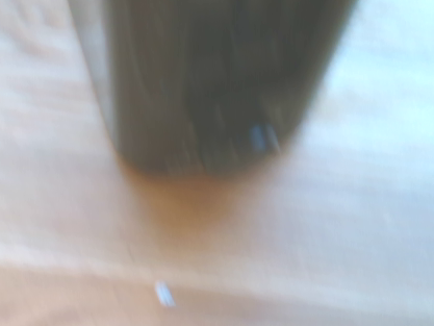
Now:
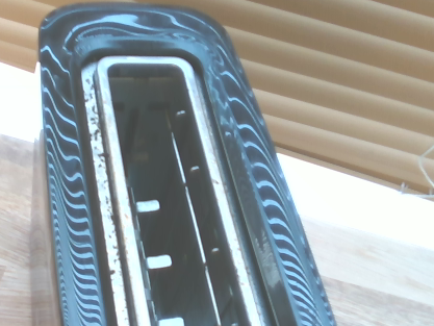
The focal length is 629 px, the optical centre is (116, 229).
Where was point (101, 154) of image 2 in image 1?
out of view
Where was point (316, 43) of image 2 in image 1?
out of view
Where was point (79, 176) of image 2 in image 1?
out of view
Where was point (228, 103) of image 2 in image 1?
out of view
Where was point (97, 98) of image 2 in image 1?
out of view
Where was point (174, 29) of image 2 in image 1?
out of view
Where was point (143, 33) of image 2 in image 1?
out of view
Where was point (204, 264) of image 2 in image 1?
out of view
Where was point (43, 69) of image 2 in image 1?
out of view
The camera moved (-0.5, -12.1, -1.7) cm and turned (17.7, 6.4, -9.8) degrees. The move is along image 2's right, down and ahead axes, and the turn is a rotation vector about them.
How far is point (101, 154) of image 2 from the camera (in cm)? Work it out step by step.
Match in image 1: out of view, so can't triangulate
Estimated depth ≈ 22.3 cm
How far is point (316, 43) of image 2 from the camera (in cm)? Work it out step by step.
Match in image 1: out of view, so can't triangulate
Estimated depth ≈ 40.4 cm
